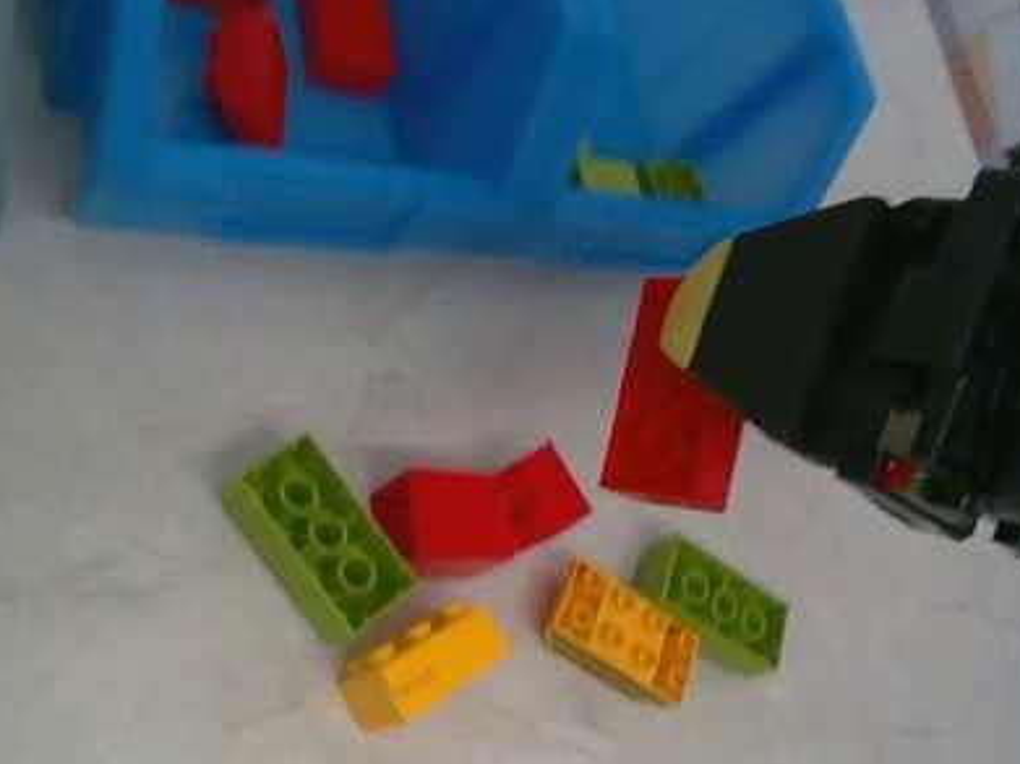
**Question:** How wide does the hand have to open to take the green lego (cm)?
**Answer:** I'd put it at 3.5 cm.

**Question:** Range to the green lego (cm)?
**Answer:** Maybe 34.2 cm.

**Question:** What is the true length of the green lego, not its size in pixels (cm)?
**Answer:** Best guess, 6.4 cm.

